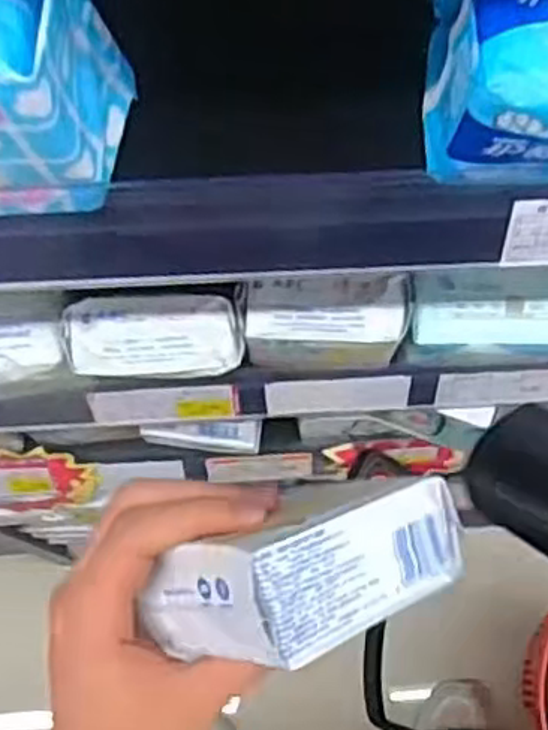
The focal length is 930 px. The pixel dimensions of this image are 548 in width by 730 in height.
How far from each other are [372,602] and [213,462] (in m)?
0.579

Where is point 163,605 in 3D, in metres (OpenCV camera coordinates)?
(-0.042, 0.092, 0.350)

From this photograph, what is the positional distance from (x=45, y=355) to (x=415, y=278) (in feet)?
0.737

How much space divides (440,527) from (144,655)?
12.3 cm

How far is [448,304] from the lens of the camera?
57.3 centimetres

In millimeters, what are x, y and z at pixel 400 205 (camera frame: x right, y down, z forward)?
(56, -68, 419)

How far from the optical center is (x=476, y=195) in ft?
1.326

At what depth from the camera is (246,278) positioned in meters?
0.574

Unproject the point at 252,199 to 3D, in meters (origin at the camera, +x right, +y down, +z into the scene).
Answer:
(-0.008, -0.070, 0.426)

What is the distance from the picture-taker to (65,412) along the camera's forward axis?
0.669m

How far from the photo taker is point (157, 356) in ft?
1.851

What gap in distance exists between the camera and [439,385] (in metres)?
0.676

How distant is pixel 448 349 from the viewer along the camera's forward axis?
58.5 cm

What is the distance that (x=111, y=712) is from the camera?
0.344 m

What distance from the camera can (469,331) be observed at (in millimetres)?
576

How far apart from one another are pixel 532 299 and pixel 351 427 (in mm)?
302

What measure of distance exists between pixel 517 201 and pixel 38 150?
193 millimetres
